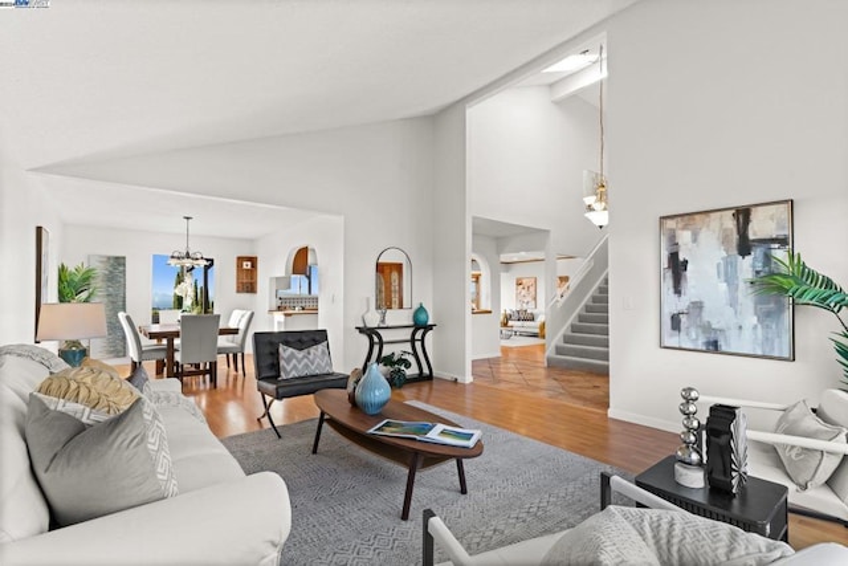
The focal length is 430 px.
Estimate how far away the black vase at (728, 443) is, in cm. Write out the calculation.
Endpoints: (725, 404), (725, 494)
Actual size ≈ 34.7 cm
Size in pixels = 494 - 404 = 90 px
Depth = focal length · actual size / size in pixels = 430 · 34.7 / 90 = 165.8 cm
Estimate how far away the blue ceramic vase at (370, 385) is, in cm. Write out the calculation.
Endpoints: (372, 362), (372, 415)
Actual size ≈ 33.6 cm
Size in pixels = 415 - 362 = 53 px
Depth = focal length · actual size / size in pixels = 430 · 33.6 / 53 = 272.6 cm
